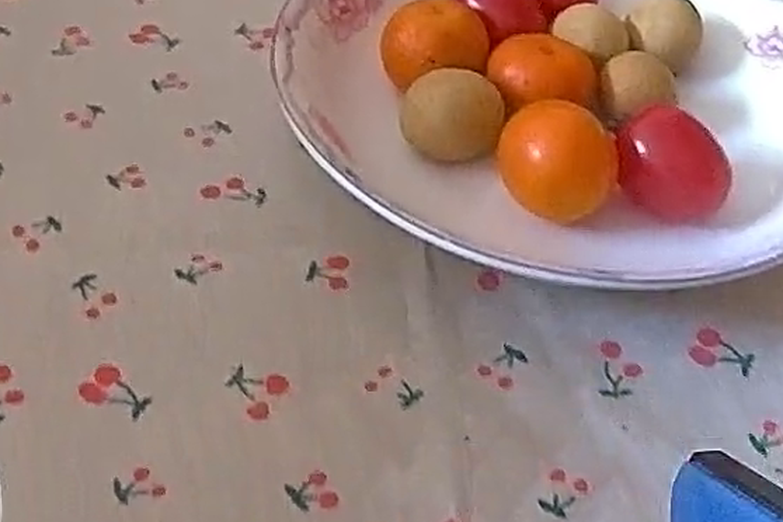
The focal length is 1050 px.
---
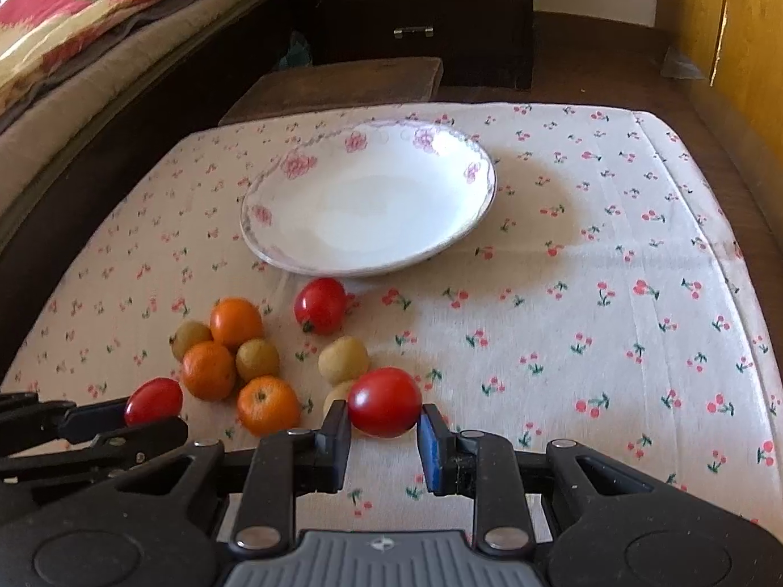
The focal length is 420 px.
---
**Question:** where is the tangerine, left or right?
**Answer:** Left

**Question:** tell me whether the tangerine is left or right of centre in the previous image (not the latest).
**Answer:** Right

